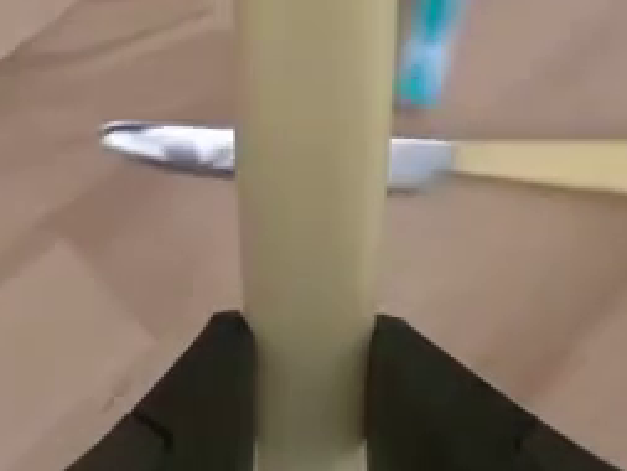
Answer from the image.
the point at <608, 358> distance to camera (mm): 272
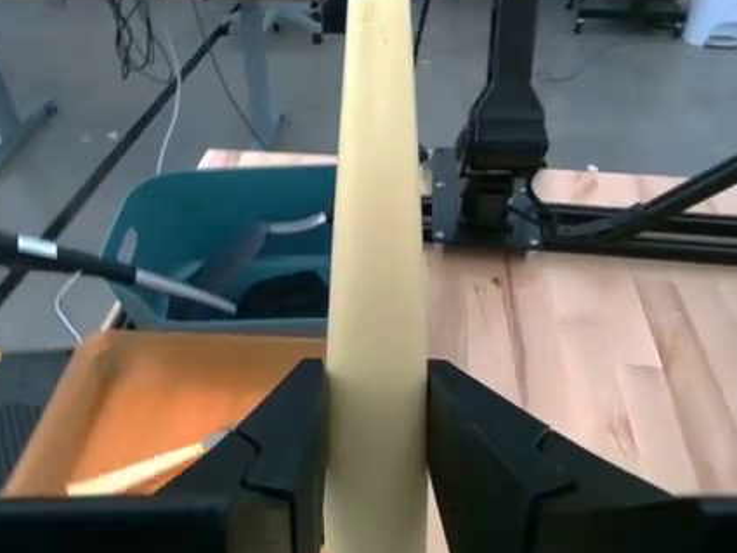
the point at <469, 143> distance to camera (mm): 606
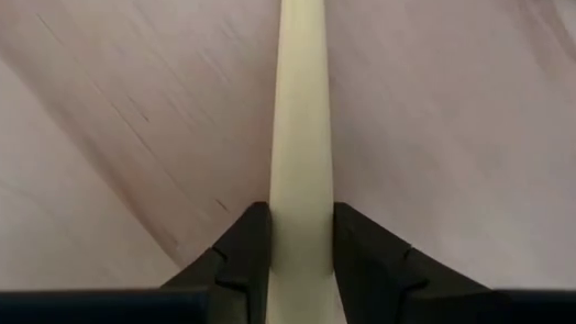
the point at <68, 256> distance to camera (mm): 110
